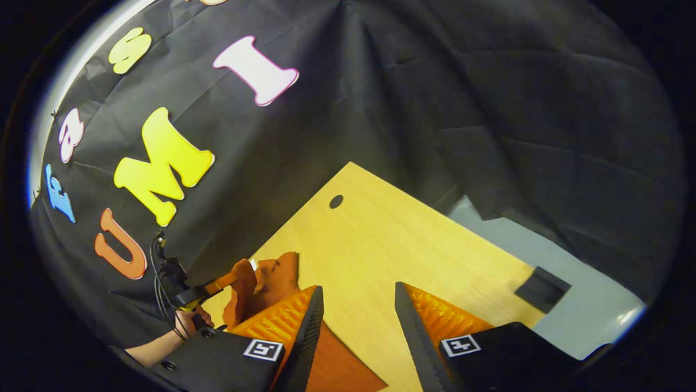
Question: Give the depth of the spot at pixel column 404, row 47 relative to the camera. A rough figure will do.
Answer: It's 24 inches away.

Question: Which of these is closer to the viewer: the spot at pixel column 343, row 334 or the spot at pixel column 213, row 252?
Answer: The spot at pixel column 343, row 334 sits closer.

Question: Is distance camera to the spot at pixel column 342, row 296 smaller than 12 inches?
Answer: no

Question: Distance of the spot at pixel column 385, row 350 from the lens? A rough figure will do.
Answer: 11 inches from the camera.

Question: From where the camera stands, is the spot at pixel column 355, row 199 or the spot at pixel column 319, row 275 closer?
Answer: Closer: the spot at pixel column 319, row 275

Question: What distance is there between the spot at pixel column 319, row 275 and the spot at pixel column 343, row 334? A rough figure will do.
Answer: I get 8 inches.

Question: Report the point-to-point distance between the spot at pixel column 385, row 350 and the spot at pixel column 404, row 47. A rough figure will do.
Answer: Roughly 39 inches in a straight line.

